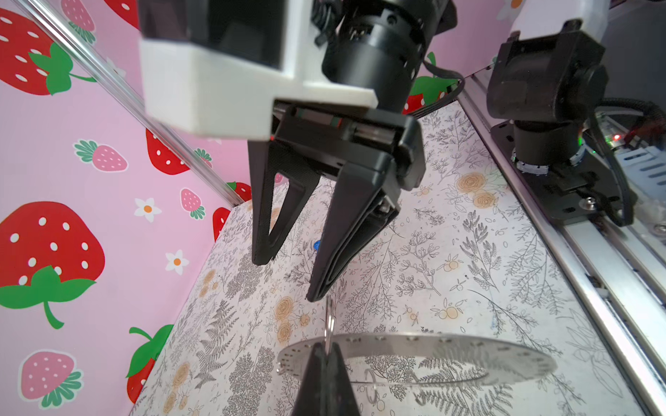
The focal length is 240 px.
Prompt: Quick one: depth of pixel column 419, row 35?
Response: 14.3 centimetres.

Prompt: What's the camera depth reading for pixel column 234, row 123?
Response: 7.0 centimetres.

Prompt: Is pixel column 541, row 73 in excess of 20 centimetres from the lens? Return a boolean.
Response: True

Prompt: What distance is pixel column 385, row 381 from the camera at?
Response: 26.1 centimetres.

